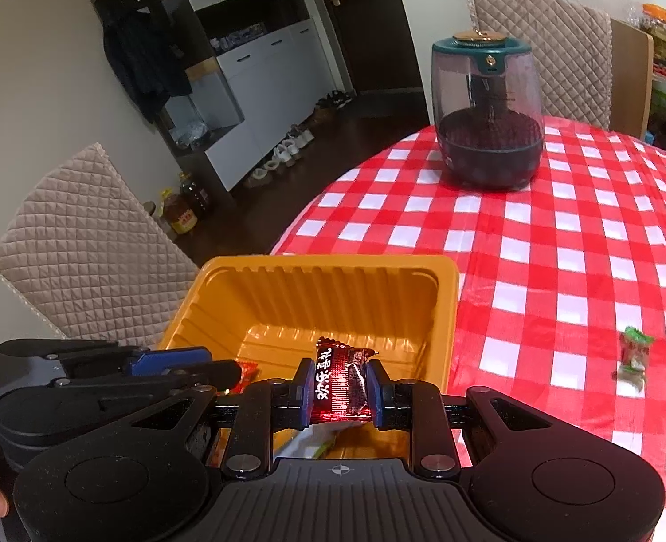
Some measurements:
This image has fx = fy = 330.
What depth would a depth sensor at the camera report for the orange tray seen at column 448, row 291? Relative to the camera, the orange tray seen at column 448, row 291 sits at a depth of 7.6 inches.
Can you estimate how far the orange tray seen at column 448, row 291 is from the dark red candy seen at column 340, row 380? The segment joining the dark red candy seen at column 340, row 380 and the orange tray seen at column 448, row 291 has a length of 3.9 inches.
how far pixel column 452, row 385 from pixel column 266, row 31 distance from pixel column 452, row 385 to pixel column 266, row 31 is roughly 112.9 inches
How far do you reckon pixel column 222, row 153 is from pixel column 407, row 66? The segment joining pixel column 222, row 153 and pixel column 407, row 66 has a length of 69.2 inches.
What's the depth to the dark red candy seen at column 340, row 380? The dark red candy seen at column 340, row 380 is at a depth of 5.1 inches.
